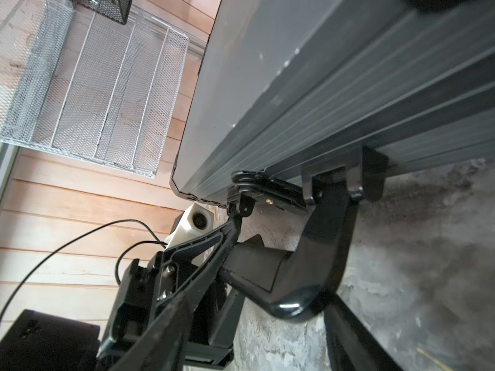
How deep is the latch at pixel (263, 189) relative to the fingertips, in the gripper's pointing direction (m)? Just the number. 0.049
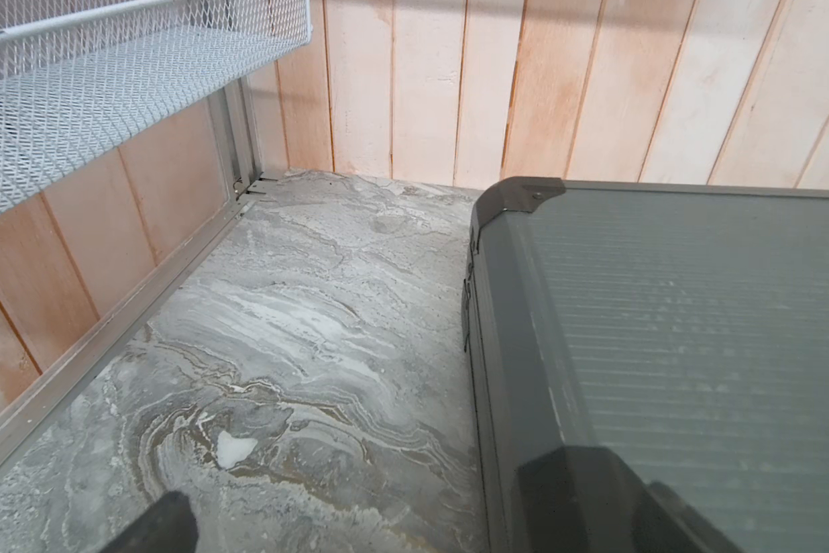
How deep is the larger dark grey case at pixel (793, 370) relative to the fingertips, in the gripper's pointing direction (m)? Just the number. 0.054
